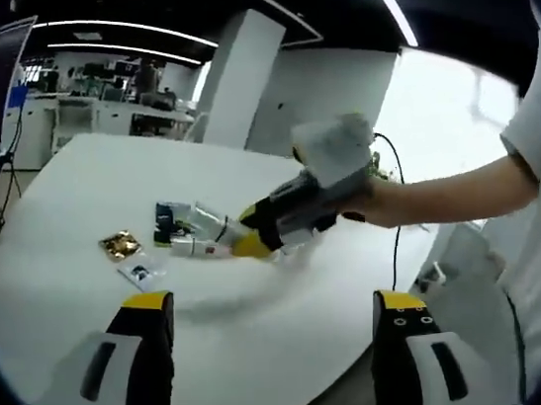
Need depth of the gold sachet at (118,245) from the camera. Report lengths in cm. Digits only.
27.7
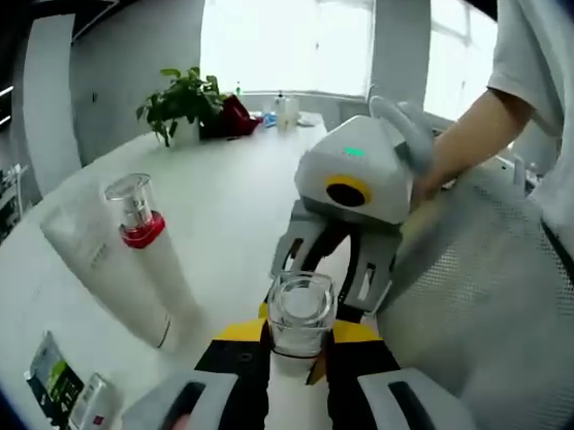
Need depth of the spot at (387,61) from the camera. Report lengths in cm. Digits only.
168.0
